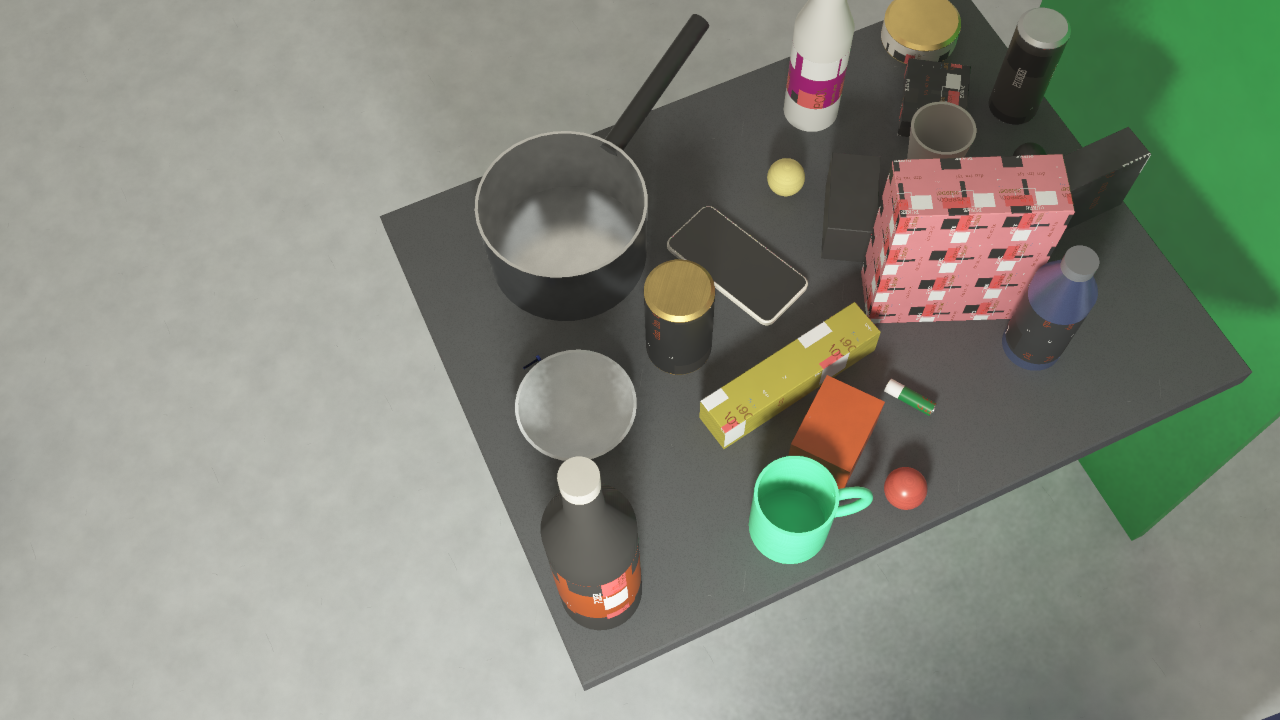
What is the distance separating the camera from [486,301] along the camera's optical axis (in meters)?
1.259

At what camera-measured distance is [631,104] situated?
123.7 cm

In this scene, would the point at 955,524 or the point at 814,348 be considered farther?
the point at 955,524

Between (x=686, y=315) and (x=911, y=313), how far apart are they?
0.834ft

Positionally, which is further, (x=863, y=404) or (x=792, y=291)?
(x=792, y=291)

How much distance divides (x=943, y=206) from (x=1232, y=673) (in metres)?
1.127

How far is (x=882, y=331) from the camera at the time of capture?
48.54 inches

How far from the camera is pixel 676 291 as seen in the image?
44.08 inches

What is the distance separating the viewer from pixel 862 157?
1252 mm

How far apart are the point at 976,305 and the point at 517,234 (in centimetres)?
47.6

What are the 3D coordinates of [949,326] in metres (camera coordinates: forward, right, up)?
(1.234, 0.313, 0.034)

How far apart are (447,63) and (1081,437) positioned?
153.1 cm

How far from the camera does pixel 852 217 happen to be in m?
1.222

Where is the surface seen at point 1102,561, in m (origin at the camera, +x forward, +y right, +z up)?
(1.874, 0.711, -0.310)

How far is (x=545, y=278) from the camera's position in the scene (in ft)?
3.820

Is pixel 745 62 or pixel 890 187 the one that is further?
pixel 745 62

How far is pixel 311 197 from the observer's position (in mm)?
2197
